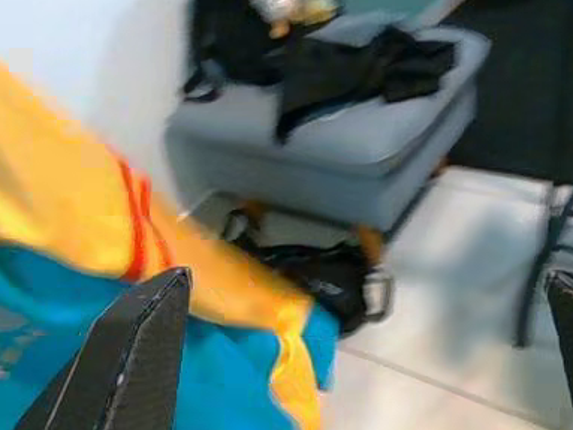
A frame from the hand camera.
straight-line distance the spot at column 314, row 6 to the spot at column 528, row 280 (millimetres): 662
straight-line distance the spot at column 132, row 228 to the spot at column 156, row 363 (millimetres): 322
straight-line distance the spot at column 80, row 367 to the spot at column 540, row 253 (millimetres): 1119
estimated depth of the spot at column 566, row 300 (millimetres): 102
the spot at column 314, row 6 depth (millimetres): 1199
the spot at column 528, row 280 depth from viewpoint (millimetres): 1070
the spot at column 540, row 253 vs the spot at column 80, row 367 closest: spot at column 80, row 367
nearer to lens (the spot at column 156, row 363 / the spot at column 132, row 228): spot at column 156, row 363
